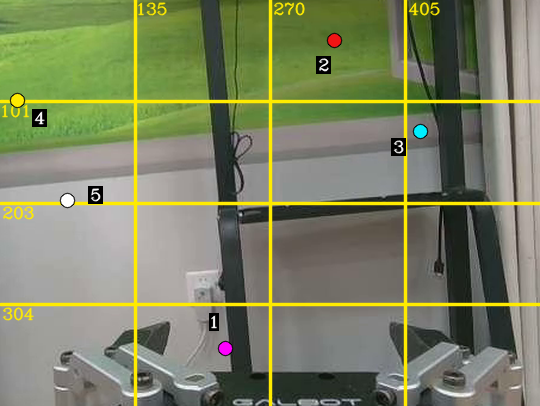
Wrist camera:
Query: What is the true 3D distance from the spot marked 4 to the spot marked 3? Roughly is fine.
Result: around 100 centimetres
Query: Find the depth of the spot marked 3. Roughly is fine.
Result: around 119 centimetres
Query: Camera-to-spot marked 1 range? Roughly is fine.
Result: around 119 centimetres
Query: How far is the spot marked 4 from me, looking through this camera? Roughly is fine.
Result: around 114 centimetres
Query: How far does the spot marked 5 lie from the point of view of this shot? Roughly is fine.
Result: around 116 centimetres
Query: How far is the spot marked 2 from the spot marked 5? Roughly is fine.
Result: around 77 centimetres
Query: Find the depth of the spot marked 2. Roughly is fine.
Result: around 117 centimetres
